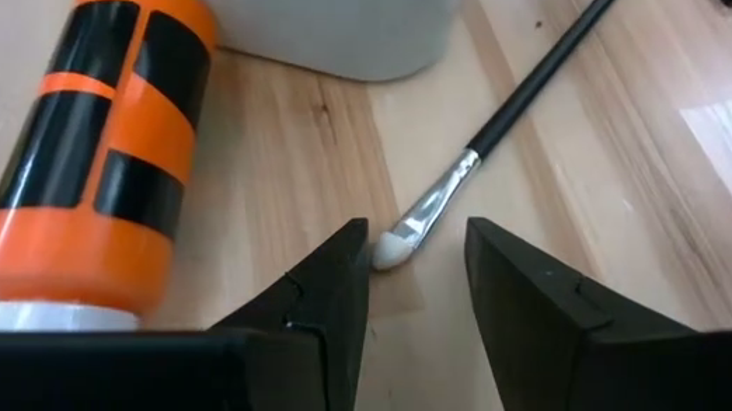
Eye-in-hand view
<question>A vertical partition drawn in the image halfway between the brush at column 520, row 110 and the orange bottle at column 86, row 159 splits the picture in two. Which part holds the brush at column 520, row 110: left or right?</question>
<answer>right</answer>
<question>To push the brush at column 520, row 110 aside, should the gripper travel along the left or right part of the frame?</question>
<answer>right</answer>
